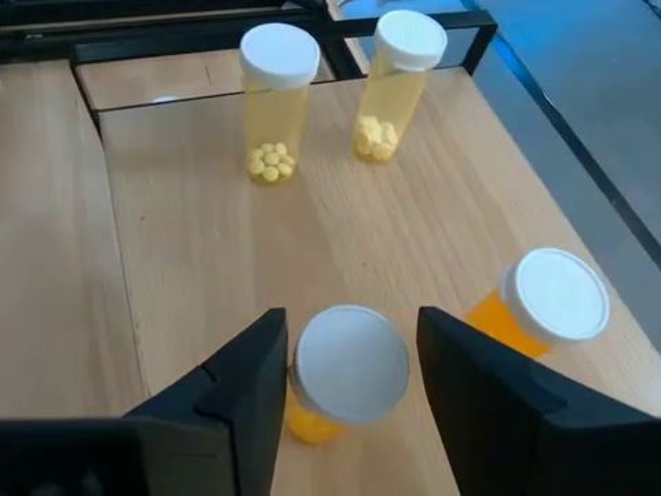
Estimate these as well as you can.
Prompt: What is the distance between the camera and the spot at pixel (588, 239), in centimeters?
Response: Estimated at 151.3 cm.

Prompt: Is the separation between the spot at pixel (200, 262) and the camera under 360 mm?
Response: Yep

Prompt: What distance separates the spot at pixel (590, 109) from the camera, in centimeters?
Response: 185.1 cm or so.

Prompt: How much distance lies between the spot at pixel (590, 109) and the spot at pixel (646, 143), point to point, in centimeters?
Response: The distance is about 25.5 cm.

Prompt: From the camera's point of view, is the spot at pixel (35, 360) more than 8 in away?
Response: Yep

